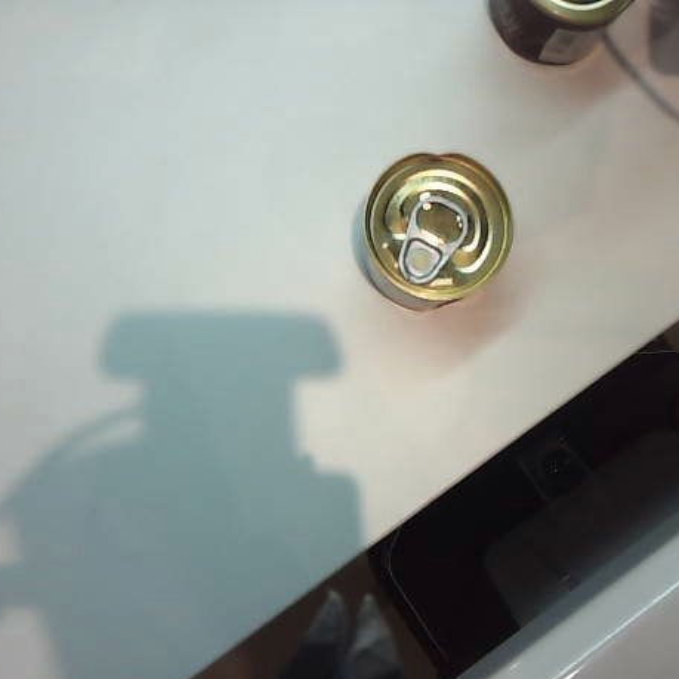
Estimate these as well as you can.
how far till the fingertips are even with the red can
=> About 6.7 inches.
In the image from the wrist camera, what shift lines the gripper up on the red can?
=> 0.5 inches to the right and 0.1 inches up to line up with the red can.
